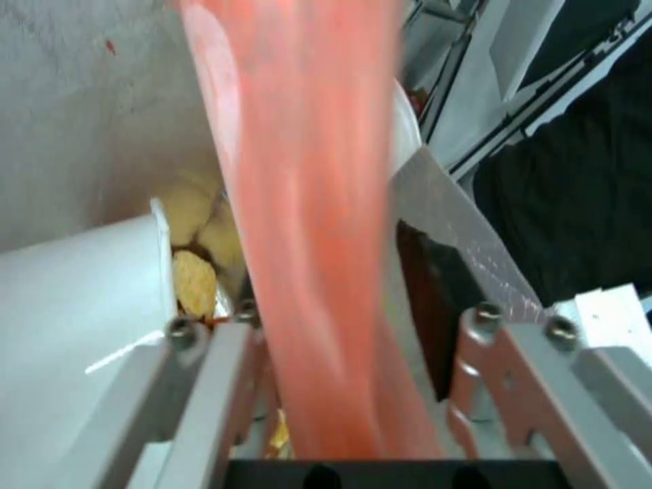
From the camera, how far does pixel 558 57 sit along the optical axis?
1.231 m

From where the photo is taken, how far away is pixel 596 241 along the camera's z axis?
59.5 centimetres

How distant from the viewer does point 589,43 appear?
4.057 feet

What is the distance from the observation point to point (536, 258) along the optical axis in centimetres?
64.3

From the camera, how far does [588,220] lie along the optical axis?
1.948ft

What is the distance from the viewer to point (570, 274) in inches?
24.71

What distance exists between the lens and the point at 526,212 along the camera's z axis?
0.650 m

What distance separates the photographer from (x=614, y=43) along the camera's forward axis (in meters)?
1.237

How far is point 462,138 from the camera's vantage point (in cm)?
238.6
